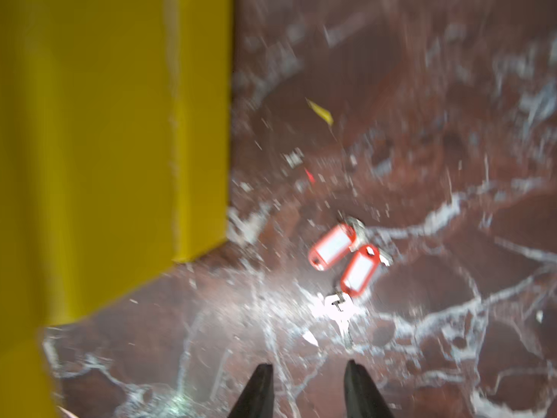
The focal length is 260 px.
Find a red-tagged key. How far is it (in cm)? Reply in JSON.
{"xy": [368, 258], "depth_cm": 22.7}
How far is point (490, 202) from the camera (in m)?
0.207
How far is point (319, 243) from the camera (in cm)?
23.1
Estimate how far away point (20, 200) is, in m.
0.083
